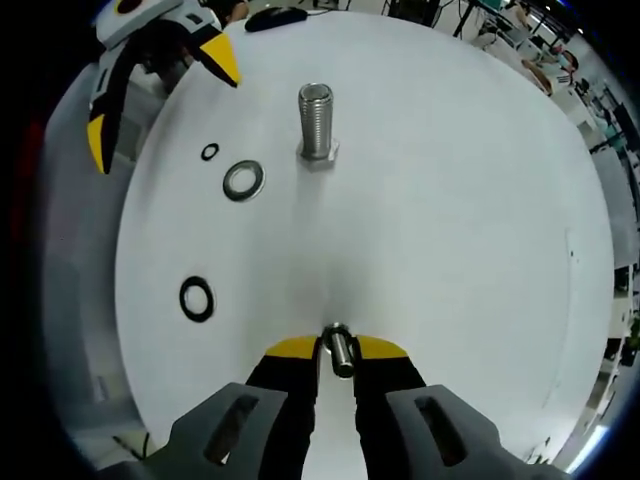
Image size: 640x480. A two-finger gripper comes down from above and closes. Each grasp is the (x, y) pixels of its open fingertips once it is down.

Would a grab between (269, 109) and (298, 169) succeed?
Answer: No

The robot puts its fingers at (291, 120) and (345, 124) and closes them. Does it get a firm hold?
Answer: Yes

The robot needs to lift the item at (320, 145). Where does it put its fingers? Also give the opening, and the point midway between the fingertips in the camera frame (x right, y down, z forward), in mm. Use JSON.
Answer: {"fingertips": [[284, 126], [348, 124]], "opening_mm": 41, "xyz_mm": [-7, -76, 120]}

